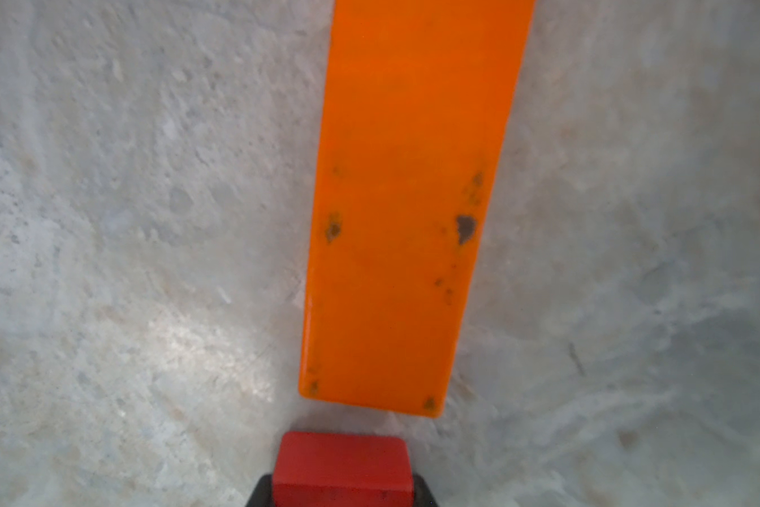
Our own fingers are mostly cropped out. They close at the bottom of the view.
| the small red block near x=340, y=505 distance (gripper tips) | 0.6 in |
